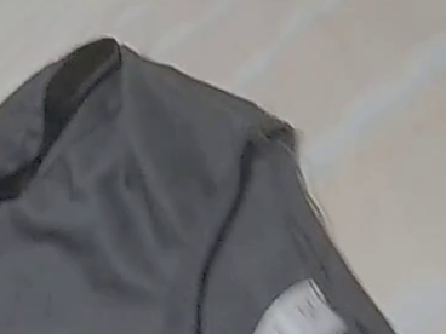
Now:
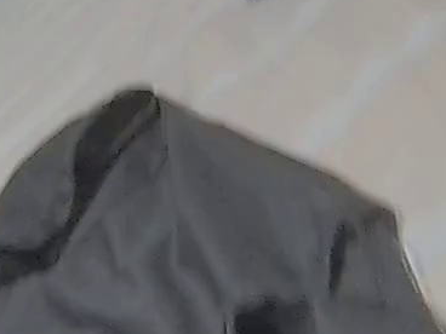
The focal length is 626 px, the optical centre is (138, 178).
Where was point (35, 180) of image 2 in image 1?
[11, 119]
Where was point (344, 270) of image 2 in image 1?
[250, 179]
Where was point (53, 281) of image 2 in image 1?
[21, 206]
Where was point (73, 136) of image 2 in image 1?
[45, 79]
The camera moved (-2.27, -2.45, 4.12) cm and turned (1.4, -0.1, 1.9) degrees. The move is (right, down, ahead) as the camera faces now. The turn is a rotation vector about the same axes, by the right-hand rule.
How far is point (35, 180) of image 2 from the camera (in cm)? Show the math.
In image 1: (11, 119)
Lens distortion: small
With the camera's turn undone = (11, 119) rotated by (-1.4, 0.1, -1.9) degrees = (11, 139)
Shift in y = 139 - 180 = -41 px
Pixels from centre = 139 - 178 = -39 px
Depth = (focal length * move down - pixels from centre * move ahead) / shift = (626 * (-2.45) - (-39) * 4.12) / (-41) = (-1533.7 - (-160.68)) / (-41) = -1373.02 / (-41) = 33.5 cm
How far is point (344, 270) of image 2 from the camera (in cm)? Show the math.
In image 1: (250, 179)
Lens distortion: too large to triangulate
Estimated depth ~ 19.1 cm
